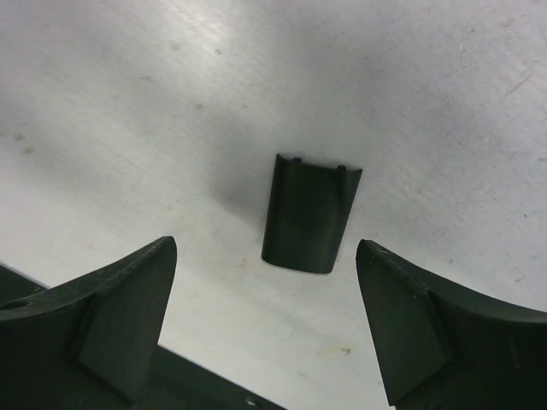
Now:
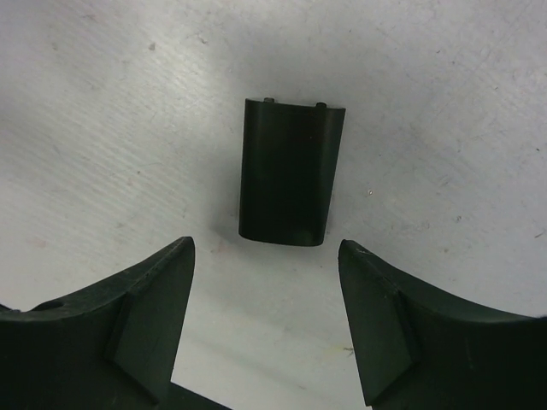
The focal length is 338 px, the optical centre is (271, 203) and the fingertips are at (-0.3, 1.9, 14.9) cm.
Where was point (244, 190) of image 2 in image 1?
[268, 227]
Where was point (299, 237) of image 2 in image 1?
[313, 267]
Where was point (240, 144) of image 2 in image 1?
[268, 188]
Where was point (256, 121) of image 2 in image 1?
[285, 177]
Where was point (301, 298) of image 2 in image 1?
[309, 308]
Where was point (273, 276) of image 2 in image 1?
[286, 290]
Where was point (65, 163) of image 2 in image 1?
[115, 188]
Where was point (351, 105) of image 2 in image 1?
[367, 168]
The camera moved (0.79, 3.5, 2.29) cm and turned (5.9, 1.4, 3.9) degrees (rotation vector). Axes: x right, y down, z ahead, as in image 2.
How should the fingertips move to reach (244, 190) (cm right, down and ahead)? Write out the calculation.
Same point in image 1: (268, 227)
Lens distortion: small
Corrected for the turn = (268, 227) rotated by (-5.9, -1.4, -3.9) degrees = (263, 263)
Shift in y = 263 - 190 = 73 px
Pixels from centre = 263 - 203 = 60 px
Depth = (focal length * move down - pixels from centre * move ahead) / shift = (338 * 3.5 - 60 * 2.29) / 73 = (1183 - 137.4) / 73 = 1045.6 / 73 = 14.3 cm
Right of the camera = (x - centre x) * depth / focal length = (244 - 271) * 14.3 / 338 = -1.1 cm
Down from the camera = (y - centre y) * depth / focal length = (190 - 203) * 14.3 / 338 = -0.6 cm
From the fingertips = (right, down, depth) - fingertips = (-1.1, -0.6, 14.3) - (-0.3, 1.9, 14.9) = (-0.8, -2.5, -0.6) cm
Between the fingers? no
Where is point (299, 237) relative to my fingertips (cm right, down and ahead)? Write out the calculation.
Same point in image 1: (313, 267)
Lens distortion: small
Corrected for the turn = (313, 267) rotated by (-5.9, -1.4, -3.9) degrees = (311, 301)
Shift in y = 301 - 237 = 64 px
Pixels from centre = 301 - 203 = 98 px
Depth = (focal length * move down - pixels from centre * move ahead) / shift = (338 * 3.5 - 98 * 2.29) / 64 = (1183 - 224.42) / 64 = 958.58 / 64 = 15.0 cm
Right of the camera = (x - centre x) * depth / focal length = (299 - 271) * 15.0 / 338 = 1.2 cm
Down from the camera = (y - centre y) * depth / focal length = (237 - 203) * 15.0 / 338 = 1.5 cm
From the fingertips = (right, down, depth) - fingertips = (1.2, 1.5, 15.0) - (-0.3, 1.9, 14.9) = (1.5, -0.4, 0.1) cm
Between the fingers? yes
